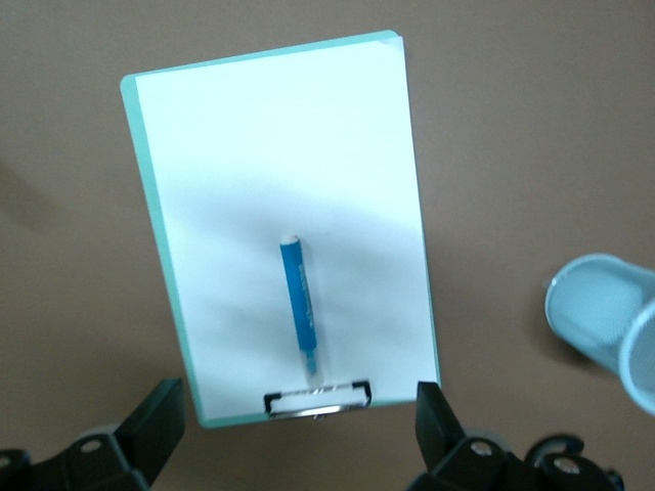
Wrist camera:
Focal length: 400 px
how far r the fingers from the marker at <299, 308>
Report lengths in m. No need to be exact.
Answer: 0.17 m
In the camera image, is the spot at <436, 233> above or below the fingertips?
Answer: above
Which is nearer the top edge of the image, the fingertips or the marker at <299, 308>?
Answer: the marker at <299, 308>
